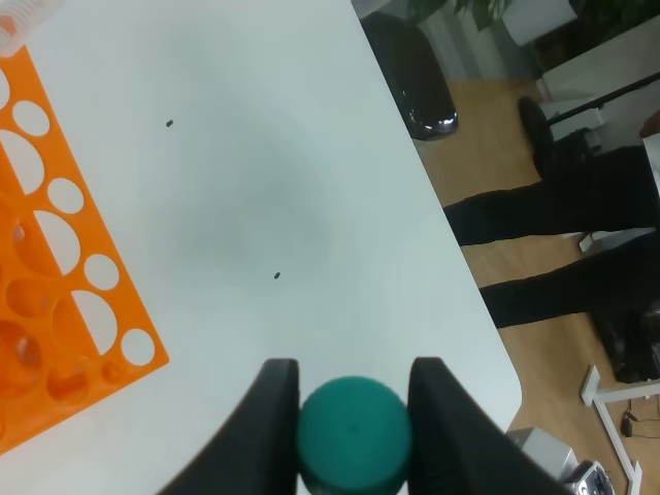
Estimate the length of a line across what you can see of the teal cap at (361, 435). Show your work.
True size ≈ 1.9 cm
Edge pixels: (297, 435), (410, 435)
Size in the image = 410 − 297 = 113 px
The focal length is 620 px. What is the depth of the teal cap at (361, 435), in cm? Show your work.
Depth = focal length × true size / size in the image = 620 × 1.9 / 113 = 10.4 cm
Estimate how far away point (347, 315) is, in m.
0.48
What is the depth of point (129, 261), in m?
0.34
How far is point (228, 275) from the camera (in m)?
0.40
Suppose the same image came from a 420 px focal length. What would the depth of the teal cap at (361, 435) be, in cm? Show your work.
Depth = focal length × true size / size in the image = 420 × 1.9 / 113 = 7.1 cm
